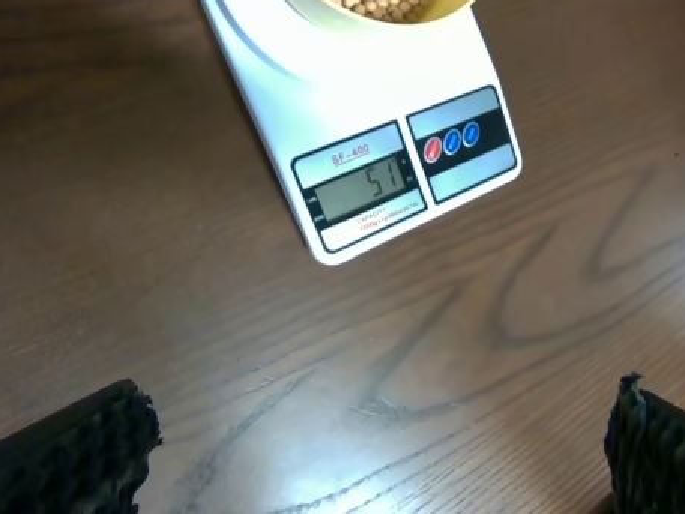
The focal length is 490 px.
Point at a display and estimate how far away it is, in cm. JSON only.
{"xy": [373, 182], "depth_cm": 27.6}
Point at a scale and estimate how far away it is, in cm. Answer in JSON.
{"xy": [379, 113], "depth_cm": 27.5}
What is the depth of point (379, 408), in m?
0.290
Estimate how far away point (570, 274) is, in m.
0.350
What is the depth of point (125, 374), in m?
0.240
